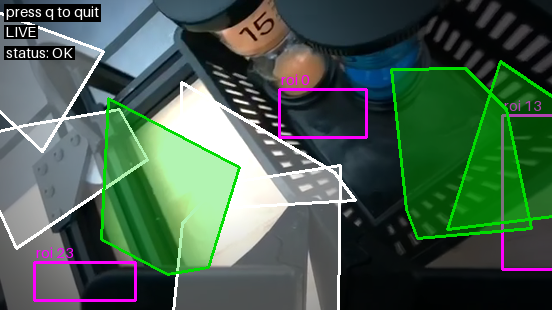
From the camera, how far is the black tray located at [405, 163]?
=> approximately 5.8 inches
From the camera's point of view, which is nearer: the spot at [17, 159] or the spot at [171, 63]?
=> the spot at [171, 63]
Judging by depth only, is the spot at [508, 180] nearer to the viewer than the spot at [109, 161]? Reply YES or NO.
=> YES
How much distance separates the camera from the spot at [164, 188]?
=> approximately 8.0 inches
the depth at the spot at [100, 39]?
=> approximately 59.5 inches
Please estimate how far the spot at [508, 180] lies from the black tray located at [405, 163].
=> approximately 2.1 inches
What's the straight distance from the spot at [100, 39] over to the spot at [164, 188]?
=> approximately 67.6 inches
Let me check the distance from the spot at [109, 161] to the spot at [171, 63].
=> approximately 3.3 inches
